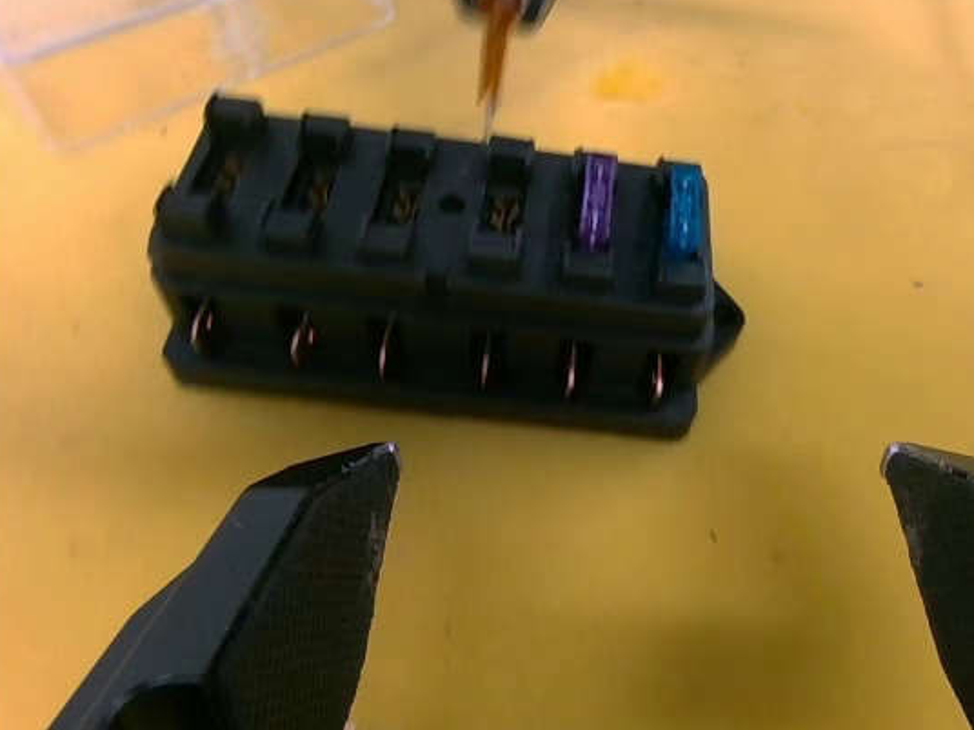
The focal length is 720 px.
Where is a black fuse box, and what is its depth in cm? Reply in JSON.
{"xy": [449, 276], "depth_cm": 12.0}
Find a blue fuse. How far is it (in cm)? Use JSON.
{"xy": [682, 202], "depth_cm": 12.9}
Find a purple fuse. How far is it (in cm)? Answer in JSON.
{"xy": [596, 198], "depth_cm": 12.6}
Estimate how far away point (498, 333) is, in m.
0.13
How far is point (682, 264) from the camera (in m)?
0.12
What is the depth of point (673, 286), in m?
0.12
